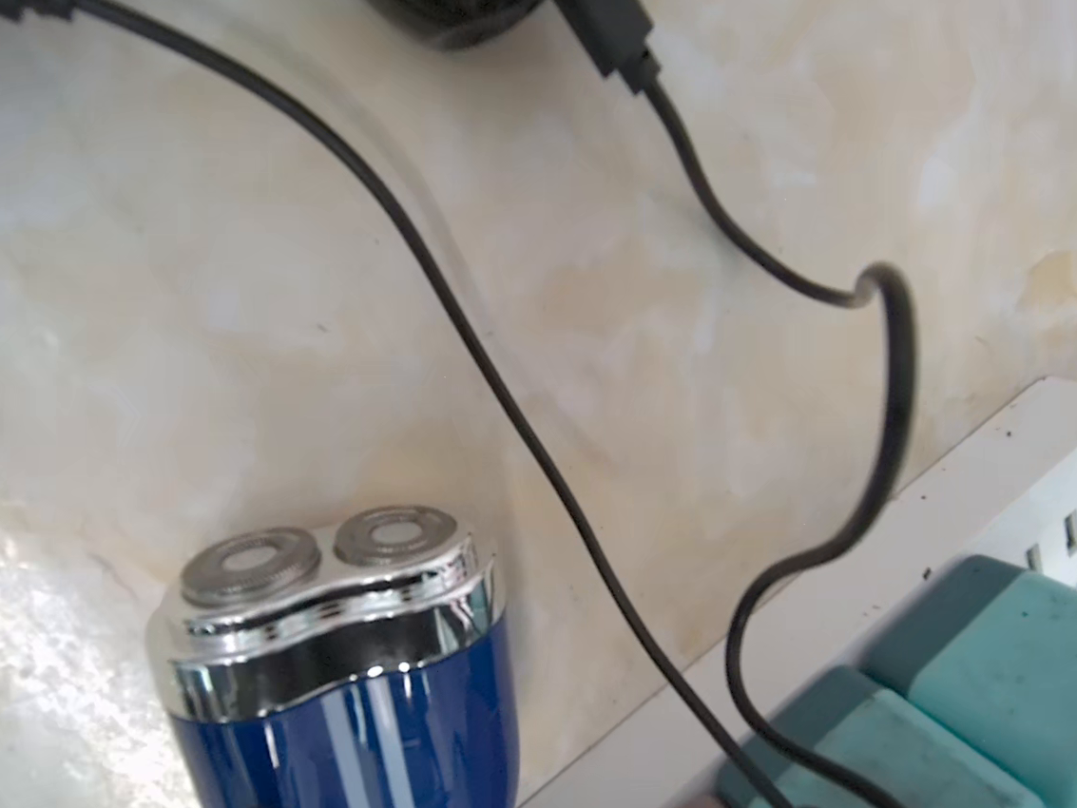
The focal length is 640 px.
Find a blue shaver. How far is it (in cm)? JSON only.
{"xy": [330, 656], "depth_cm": 9.4}
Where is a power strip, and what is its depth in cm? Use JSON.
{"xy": [1047, 490], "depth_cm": 15.6}
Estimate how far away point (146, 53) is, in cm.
9.3
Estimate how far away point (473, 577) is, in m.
0.104
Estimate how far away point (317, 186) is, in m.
0.106
